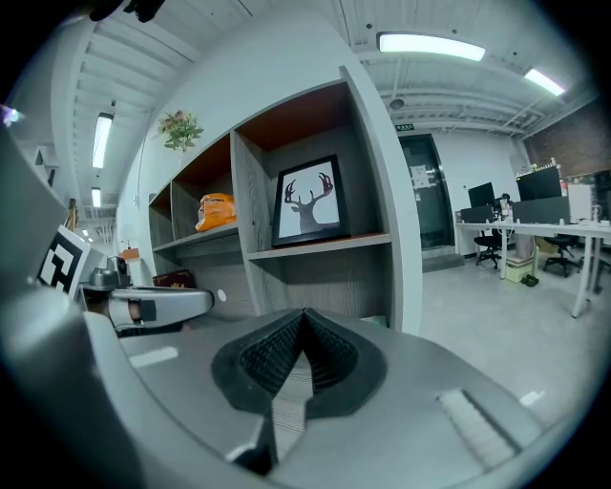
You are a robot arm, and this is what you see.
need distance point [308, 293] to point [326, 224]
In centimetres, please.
20.6 cm.
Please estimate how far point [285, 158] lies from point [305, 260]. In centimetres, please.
27.6 cm.
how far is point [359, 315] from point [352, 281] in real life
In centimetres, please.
9.5 cm.
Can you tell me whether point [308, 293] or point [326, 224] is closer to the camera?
Point [326, 224].
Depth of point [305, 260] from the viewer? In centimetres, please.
36.1 cm.
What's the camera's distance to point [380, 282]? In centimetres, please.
30.1 cm.
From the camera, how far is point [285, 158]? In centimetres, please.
35.3 cm.
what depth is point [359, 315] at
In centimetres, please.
32.5 cm.
